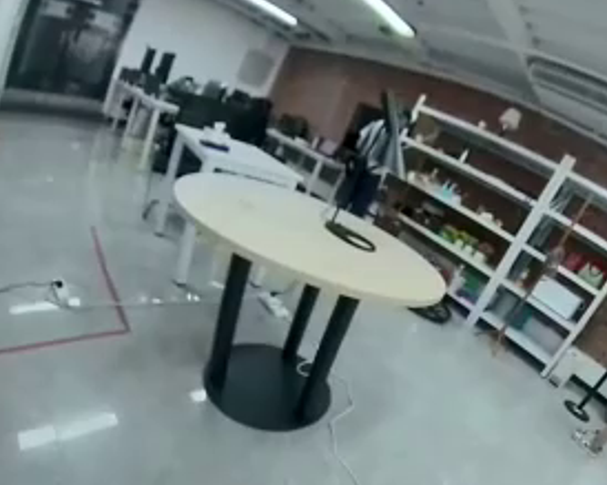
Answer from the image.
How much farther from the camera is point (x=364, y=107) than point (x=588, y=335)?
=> About 2.39 meters
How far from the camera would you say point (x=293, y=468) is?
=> About 1.02 meters
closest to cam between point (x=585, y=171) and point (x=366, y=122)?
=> Point (x=585, y=171)
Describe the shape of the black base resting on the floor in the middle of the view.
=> It is a flat, round disc.
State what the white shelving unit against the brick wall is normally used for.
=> It is normally used for storing and displaying items.
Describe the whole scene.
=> A tilted view shows a large indoor workspace with a shiny grey floor and a pale-topped table on black legs in the middle. White desks with dark equipment stand behind it, and white shelves filled with assorted items line a reddish-brown brick wall. Long bright lights hang from the ceiling, and red lines mark the floor on the left.
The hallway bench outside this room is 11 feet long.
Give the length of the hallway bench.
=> 11 feet
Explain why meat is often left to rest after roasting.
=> Resting lets the juices settle back through the meat so less is lost when it is carved.
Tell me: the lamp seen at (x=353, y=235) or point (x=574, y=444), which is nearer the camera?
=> The lamp seen at (x=353, y=235)
